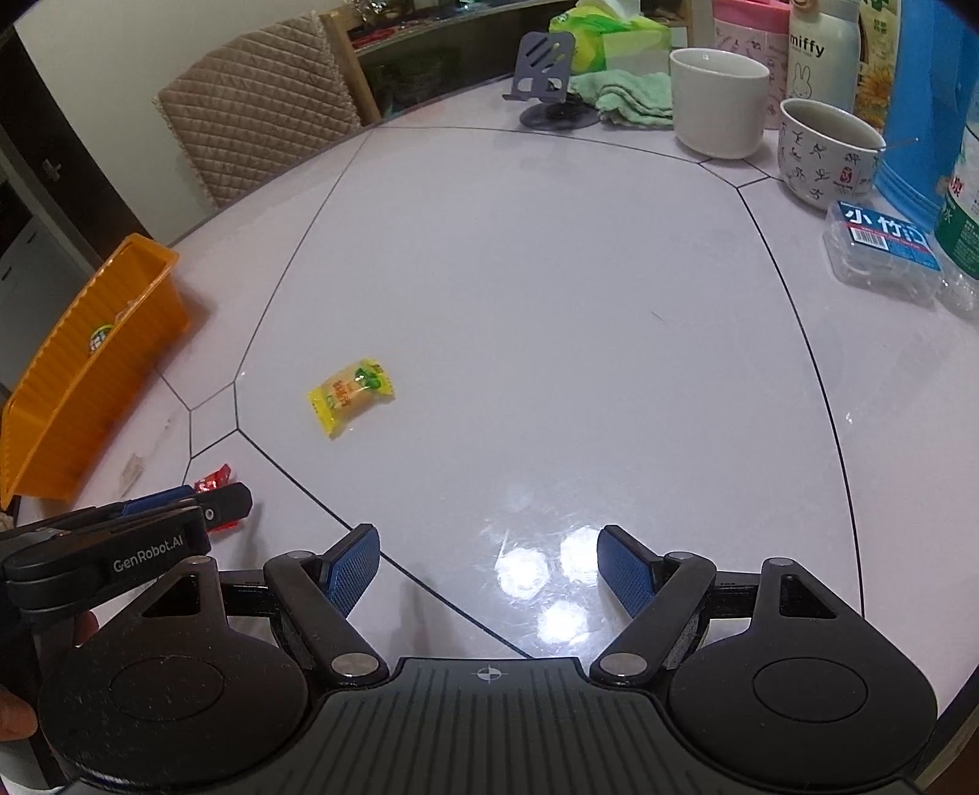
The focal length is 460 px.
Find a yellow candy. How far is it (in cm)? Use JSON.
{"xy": [350, 396], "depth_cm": 23.8}
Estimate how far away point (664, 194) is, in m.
0.290
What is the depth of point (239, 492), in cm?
20.6
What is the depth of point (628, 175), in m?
0.309
